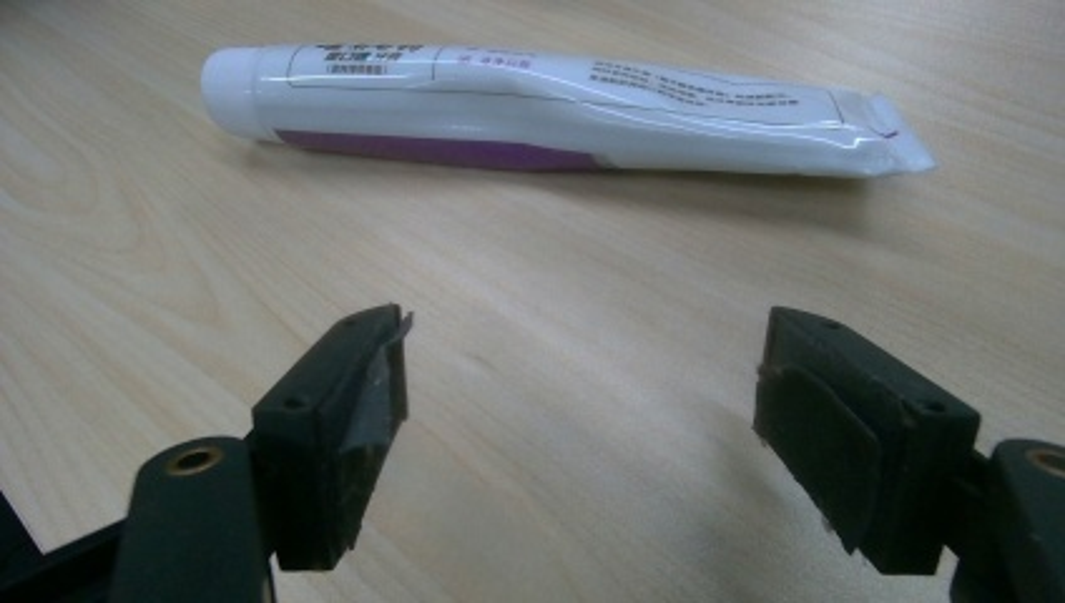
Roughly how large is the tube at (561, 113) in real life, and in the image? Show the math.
Real span ~ 20.1 cm
Opposite edges: (203, 84), (924, 144)
Span in the image = sqrt((924 - 203)**2 + (144 - 84)**2) = 723 px
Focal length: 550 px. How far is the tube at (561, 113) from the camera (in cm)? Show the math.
Distance = focal length * real span / span in the image = 550 * 20.1 / 723 = 15.3 cm
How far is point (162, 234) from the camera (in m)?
0.17
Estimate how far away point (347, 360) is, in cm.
7.5
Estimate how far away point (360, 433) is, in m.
0.07
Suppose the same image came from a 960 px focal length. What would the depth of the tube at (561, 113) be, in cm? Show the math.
Distance = focal length * real span / span in the image = 960 * 20.1 / 723 = 26.7 cm
